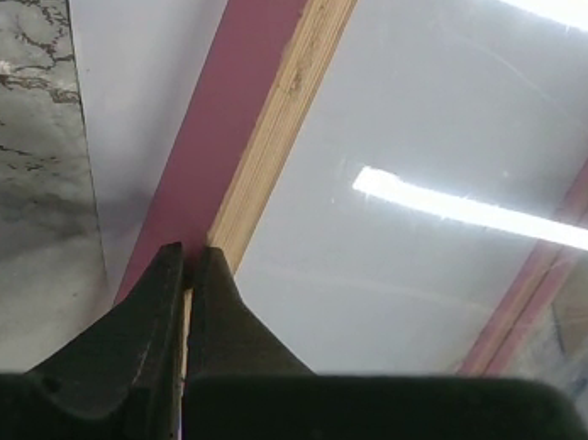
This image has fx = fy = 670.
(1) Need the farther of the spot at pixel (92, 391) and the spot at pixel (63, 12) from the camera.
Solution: spot at pixel (63, 12)
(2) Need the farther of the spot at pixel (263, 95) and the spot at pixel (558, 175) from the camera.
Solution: spot at pixel (558, 175)
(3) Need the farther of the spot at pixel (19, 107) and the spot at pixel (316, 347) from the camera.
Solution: spot at pixel (316, 347)
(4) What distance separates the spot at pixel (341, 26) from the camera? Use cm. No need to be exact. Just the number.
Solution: 13
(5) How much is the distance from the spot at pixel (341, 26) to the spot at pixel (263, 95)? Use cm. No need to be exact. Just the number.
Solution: 2
